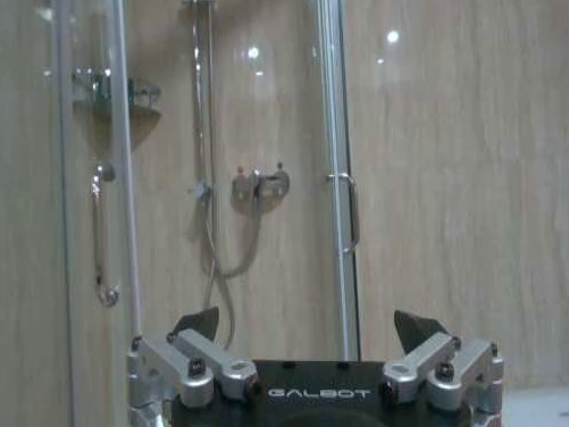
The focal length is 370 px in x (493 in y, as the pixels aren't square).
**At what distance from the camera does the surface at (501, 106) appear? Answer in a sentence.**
Seen from the camera, the surface at (501, 106) lies at a depth of 135.0 cm.

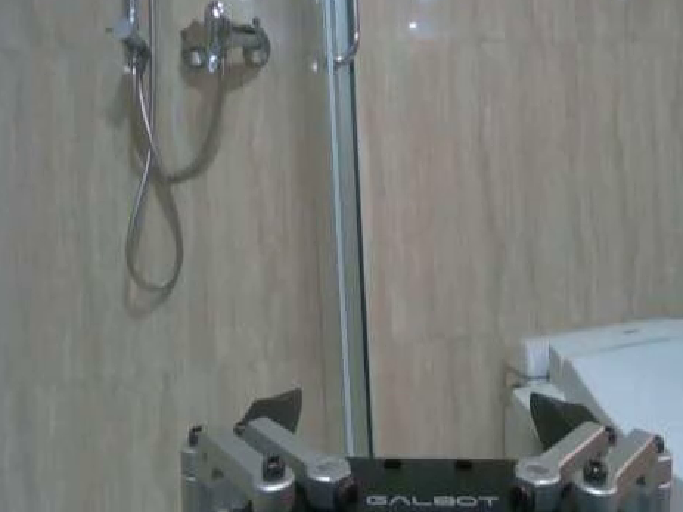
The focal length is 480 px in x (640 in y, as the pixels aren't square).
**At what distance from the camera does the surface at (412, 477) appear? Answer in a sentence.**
Seen from the camera, the surface at (412, 477) lies at a depth of 14.4 cm.

